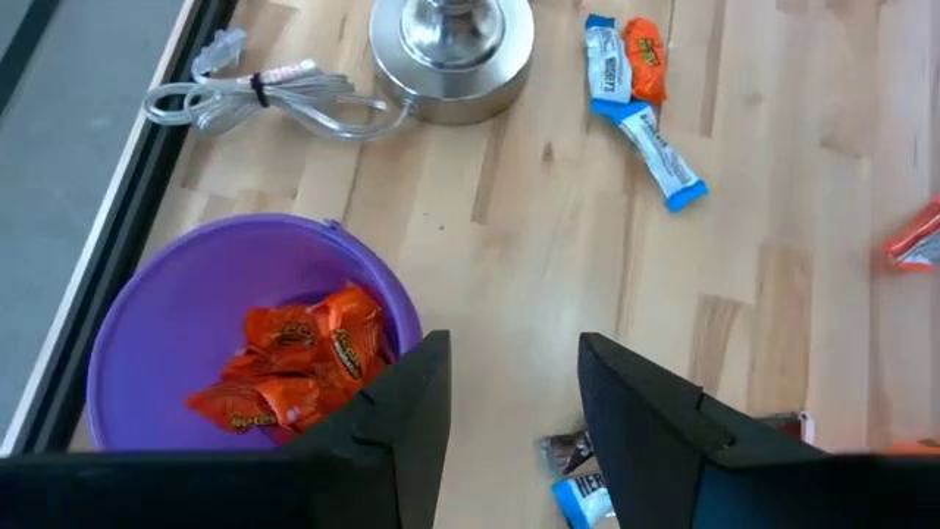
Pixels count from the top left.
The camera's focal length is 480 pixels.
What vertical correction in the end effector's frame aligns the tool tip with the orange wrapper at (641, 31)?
up by 10.6 centimetres

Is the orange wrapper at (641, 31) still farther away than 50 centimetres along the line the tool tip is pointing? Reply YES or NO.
NO

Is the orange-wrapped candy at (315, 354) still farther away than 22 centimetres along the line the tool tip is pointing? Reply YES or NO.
NO

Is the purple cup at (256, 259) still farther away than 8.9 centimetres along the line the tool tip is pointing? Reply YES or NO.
YES

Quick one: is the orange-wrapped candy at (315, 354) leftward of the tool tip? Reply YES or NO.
YES

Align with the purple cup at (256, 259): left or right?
left

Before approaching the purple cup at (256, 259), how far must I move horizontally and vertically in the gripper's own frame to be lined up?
left by 13.4 centimetres, down by 3.1 centimetres

